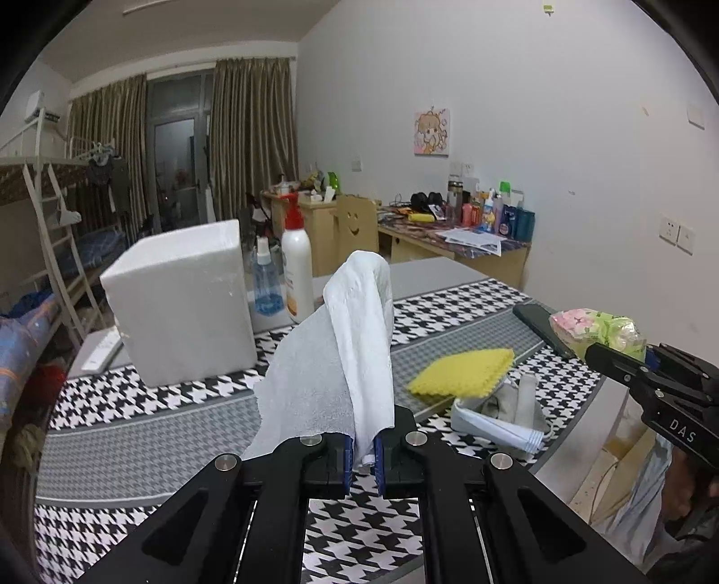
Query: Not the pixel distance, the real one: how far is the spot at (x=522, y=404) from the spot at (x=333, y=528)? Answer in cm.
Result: 23.2
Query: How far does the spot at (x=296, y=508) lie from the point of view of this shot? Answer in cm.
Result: 5.0
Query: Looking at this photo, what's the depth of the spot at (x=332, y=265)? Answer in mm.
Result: 2021
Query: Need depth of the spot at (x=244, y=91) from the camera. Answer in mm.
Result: 2519
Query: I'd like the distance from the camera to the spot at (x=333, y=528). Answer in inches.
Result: 6.6
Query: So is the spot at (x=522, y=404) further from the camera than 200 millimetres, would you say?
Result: Yes
